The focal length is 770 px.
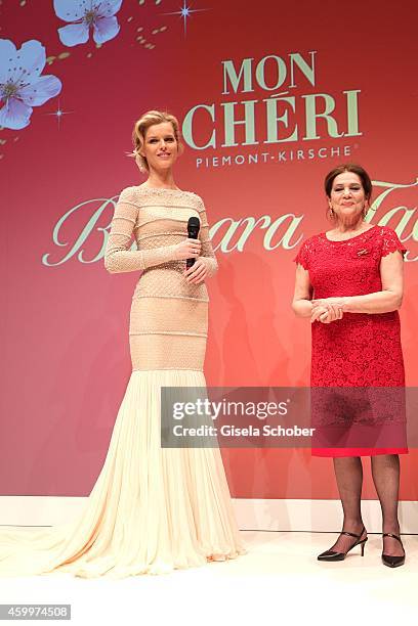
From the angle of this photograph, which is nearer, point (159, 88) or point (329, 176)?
point (329, 176)

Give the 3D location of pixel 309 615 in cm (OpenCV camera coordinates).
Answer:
(30, 90, 228)

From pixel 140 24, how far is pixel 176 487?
2.53 m

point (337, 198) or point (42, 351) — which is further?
point (42, 351)

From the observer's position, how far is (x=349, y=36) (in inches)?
152

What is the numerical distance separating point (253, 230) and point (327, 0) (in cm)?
122

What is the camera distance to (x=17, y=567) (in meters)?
2.93

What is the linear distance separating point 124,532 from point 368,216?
1.93 meters

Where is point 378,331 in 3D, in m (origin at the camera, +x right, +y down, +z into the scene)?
(0.69, 0.08, 3.13)

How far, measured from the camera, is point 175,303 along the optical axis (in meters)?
3.17

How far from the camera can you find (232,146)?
13.1 ft

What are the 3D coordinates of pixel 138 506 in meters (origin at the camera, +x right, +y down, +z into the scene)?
(-0.28, 0.77, 3.05)

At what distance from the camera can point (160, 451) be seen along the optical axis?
10.1 ft

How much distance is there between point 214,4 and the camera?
406 cm

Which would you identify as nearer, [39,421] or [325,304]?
[325,304]

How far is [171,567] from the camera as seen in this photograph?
9.39 ft

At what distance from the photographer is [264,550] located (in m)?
3.27

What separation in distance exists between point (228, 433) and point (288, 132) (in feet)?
5.13

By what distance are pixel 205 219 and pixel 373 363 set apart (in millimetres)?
969

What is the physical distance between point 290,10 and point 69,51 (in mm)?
1232

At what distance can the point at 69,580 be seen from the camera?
9.08ft
